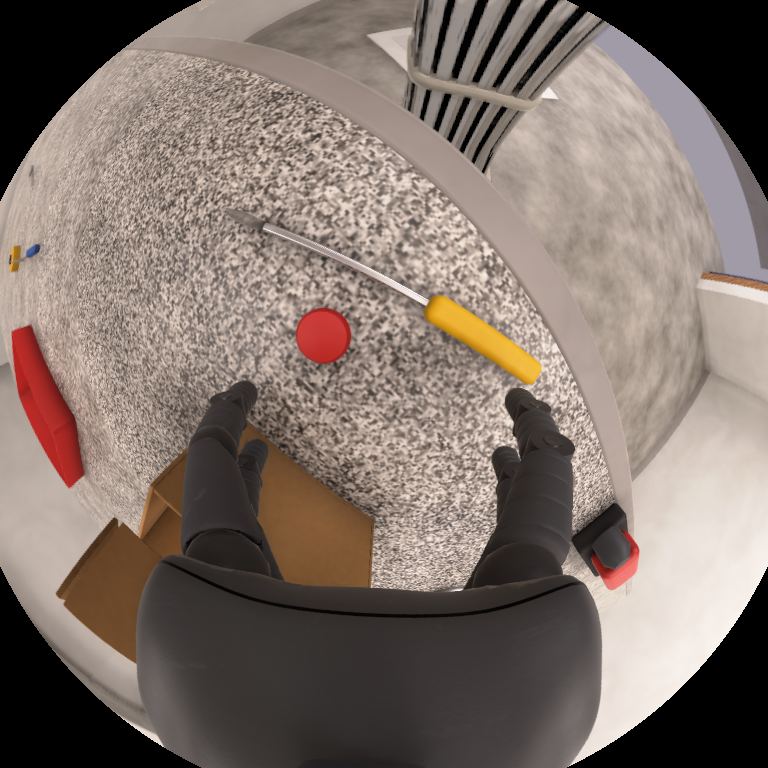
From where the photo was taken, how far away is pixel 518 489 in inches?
2.21

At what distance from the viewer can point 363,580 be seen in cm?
15.0

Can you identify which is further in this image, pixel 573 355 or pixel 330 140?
pixel 573 355

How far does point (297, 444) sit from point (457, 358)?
0.135 meters

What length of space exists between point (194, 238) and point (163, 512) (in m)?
0.246

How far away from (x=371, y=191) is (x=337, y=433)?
0.168 m

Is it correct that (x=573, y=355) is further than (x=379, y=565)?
No

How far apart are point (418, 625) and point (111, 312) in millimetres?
327

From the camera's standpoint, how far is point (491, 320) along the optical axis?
15.5cm

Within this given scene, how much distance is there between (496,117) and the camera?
28.2 cm

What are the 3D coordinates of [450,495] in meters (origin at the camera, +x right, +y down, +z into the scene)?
(0.059, 0.098, 0.206)

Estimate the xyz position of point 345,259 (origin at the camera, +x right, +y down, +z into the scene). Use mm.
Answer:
(-22, -72, 135)

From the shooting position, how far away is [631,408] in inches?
47.02

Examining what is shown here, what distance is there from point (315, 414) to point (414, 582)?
270mm

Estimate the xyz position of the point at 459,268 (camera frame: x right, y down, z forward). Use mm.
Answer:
(47, -72, 144)

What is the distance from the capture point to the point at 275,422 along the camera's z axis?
0.598 feet

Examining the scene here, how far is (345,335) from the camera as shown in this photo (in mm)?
153

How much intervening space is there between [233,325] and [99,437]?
0.344 meters

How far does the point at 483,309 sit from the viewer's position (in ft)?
0.501

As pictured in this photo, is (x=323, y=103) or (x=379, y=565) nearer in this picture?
(x=323, y=103)

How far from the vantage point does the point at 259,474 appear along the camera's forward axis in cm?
11.9
